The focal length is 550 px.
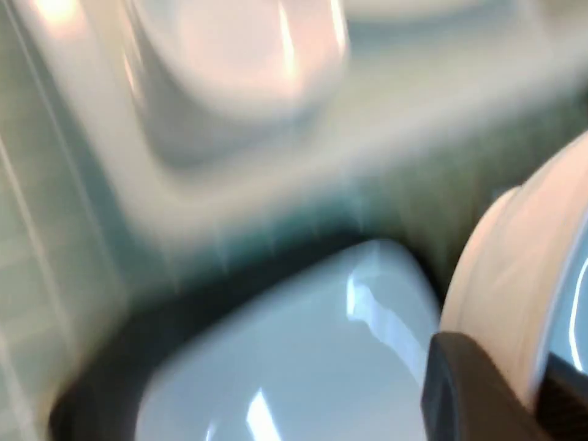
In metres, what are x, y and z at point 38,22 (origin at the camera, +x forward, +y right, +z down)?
(0.258, -0.119, -0.092)

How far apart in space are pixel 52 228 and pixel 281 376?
0.610ft

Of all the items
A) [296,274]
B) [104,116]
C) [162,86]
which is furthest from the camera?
[296,274]

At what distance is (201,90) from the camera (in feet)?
1.022

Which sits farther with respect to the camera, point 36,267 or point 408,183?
point 408,183

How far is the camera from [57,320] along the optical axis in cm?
35.4

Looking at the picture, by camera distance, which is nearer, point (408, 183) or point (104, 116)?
point (104, 116)

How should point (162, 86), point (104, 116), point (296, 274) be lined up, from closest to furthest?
point (104, 116)
point (162, 86)
point (296, 274)

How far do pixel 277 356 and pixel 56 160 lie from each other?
0.677ft

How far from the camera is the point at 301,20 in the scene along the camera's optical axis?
0.344m

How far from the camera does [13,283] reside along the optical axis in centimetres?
35.2

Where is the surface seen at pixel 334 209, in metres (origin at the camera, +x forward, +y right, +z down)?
(0.440, 0.032, -0.008)

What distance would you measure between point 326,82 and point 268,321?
0.170 meters

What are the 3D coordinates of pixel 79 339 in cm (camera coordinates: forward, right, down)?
(35.5, -13.9, 7.7)

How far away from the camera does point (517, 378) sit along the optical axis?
3.89 inches

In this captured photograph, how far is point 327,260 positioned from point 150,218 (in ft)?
0.643

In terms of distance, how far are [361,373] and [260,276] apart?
0.101m

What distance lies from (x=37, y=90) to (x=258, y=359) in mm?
246

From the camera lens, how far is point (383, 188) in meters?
0.461

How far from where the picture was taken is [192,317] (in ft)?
1.236

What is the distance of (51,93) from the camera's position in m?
0.396

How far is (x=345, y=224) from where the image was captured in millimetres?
438
